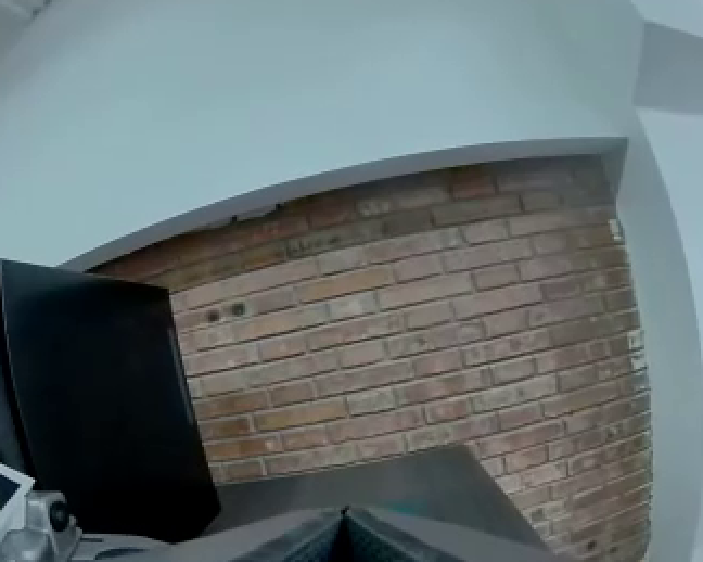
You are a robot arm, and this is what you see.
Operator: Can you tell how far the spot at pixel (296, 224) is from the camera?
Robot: roughly 0.835 m
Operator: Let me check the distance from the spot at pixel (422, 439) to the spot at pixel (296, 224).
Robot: roughly 0.622 m
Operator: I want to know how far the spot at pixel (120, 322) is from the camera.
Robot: roughly 0.445 m
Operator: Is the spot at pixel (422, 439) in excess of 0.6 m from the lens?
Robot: yes
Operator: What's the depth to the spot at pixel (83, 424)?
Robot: roughly 0.316 m
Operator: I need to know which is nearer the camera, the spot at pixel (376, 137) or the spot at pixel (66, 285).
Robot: the spot at pixel (66, 285)
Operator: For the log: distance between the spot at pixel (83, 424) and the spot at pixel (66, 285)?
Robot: roughly 0.184 m
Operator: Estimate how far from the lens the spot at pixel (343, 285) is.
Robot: roughly 0.801 m
